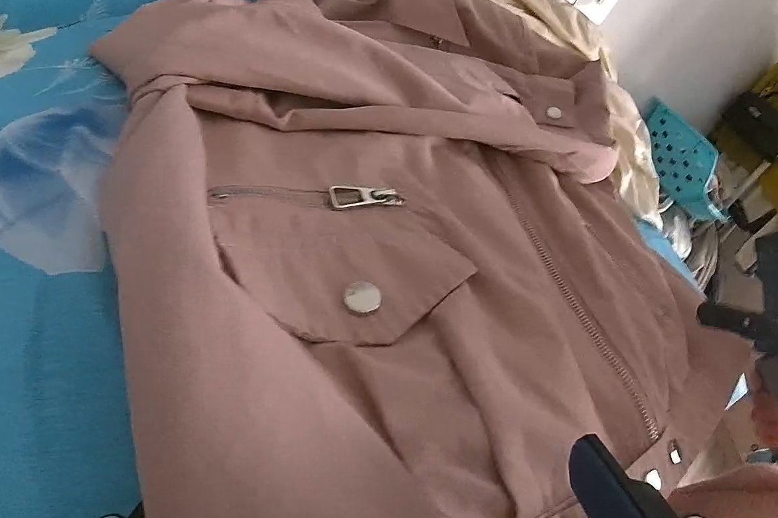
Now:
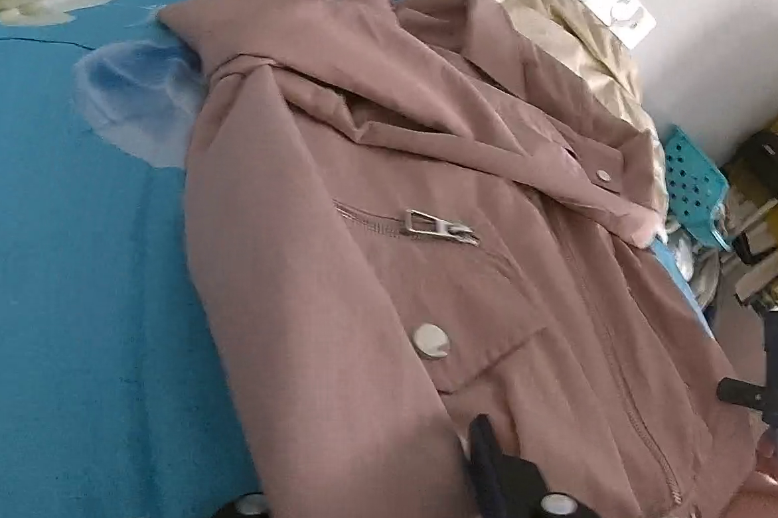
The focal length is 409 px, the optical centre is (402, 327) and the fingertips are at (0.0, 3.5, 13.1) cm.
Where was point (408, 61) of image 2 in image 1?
[328, 46]
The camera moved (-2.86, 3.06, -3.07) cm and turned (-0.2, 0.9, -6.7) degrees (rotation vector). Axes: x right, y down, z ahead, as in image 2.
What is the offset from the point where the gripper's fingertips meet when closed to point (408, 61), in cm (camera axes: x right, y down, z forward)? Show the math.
In image 1: (328, 46)
Lens distortion: too large to triangulate
Depth: about 21.2 cm
Right of the camera: about 0.4 cm
Down from the camera: about -16.3 cm
From the fingertips = (right, down, depth) - fingertips = (0.4, -16.3, 21.2) - (0.0, 3.5, 13.1) = (0.4, -19.8, 8.1) cm
Would closing now pinch that exact spot? no
